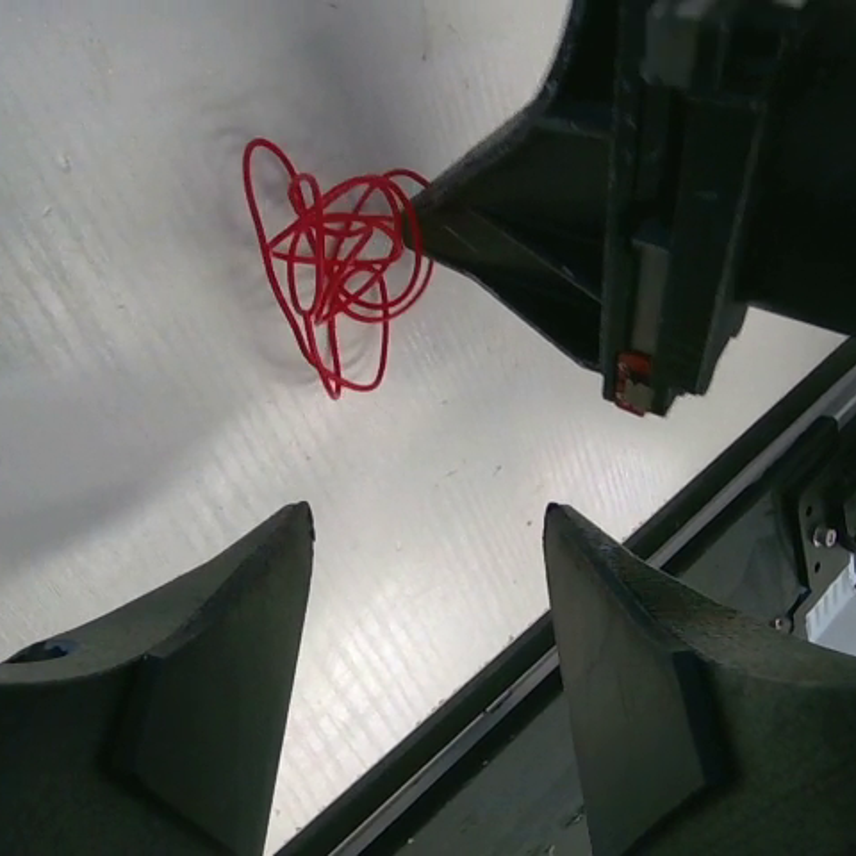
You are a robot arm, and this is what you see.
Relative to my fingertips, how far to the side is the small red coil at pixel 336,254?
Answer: 0.027 m to the left.
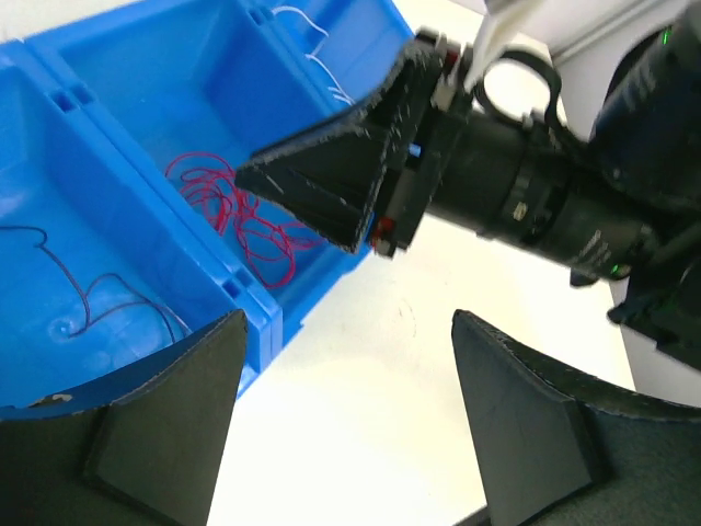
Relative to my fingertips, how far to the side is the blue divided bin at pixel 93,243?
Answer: 0.191 m to the left.
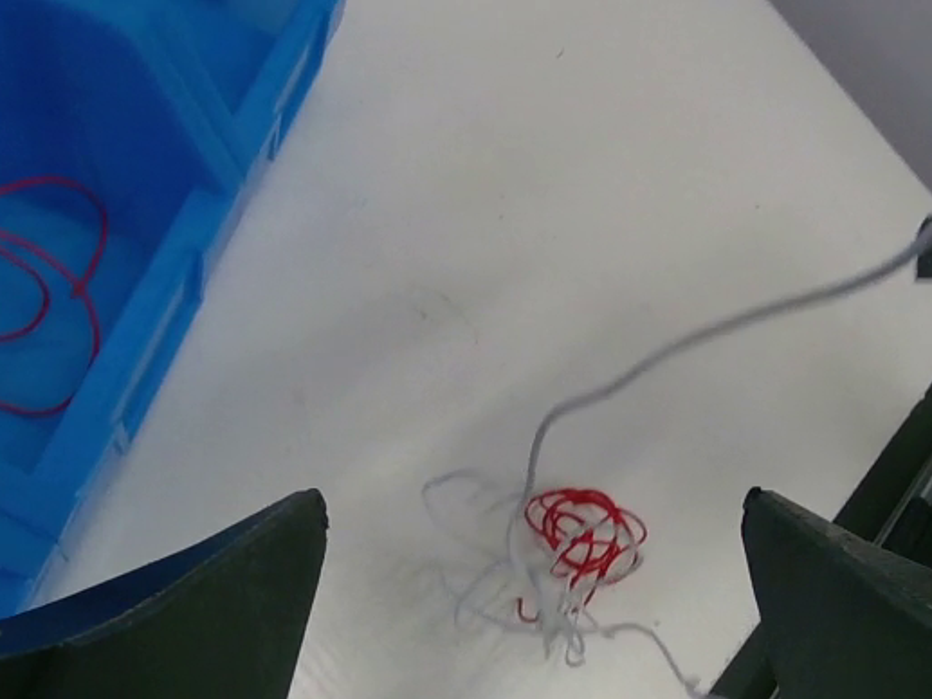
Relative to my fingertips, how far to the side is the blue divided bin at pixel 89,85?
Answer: 0.150 m to the left.
